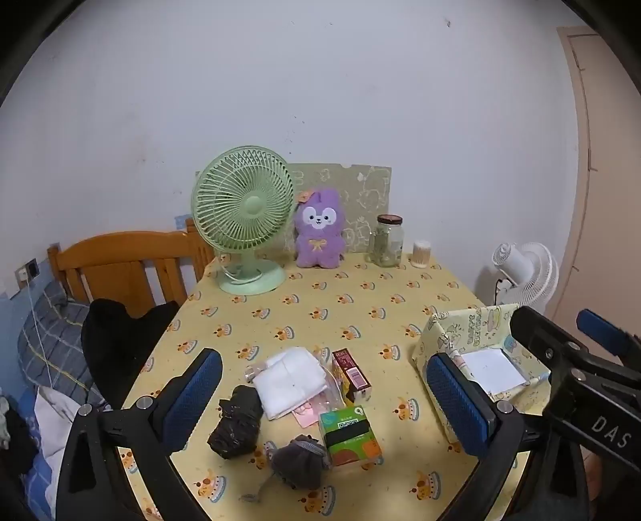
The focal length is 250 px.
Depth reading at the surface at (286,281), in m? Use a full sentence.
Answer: From the viewpoint of this photo, the surface at (286,281) is 0.615 m away.
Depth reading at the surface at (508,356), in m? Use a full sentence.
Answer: From the viewpoint of this photo, the surface at (508,356) is 0.328 m away.
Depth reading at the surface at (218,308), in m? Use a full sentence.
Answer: From the viewpoint of this photo, the surface at (218,308) is 0.492 m away.
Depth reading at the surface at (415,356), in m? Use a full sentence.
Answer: From the viewpoint of this photo, the surface at (415,356) is 0.344 m away.
